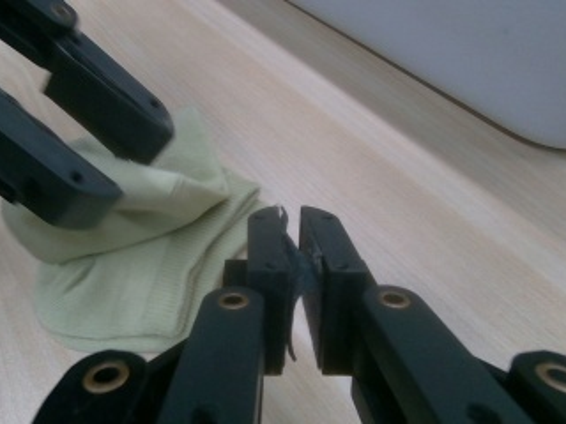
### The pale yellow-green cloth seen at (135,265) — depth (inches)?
6.0 in

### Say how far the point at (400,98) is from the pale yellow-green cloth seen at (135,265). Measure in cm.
15.1 cm

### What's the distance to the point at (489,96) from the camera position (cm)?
17.5 cm

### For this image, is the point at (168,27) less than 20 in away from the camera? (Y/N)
Y

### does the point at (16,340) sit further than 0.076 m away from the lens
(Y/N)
Y

